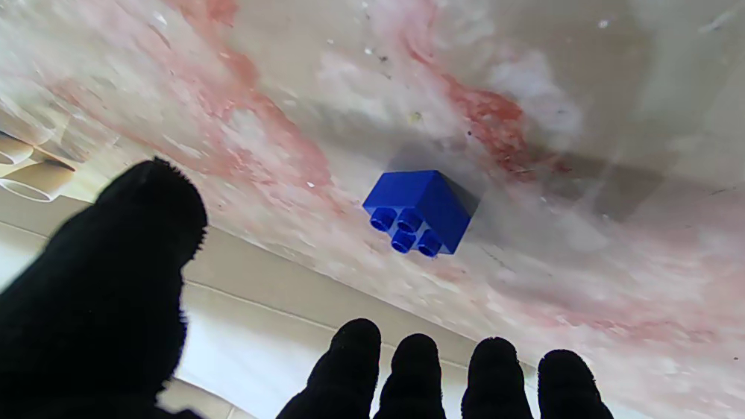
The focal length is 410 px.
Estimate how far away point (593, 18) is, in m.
0.09
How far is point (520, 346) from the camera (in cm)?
28.1
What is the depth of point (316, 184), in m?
0.23
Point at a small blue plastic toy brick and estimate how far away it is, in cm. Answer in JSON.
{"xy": [412, 203], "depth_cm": 15.7}
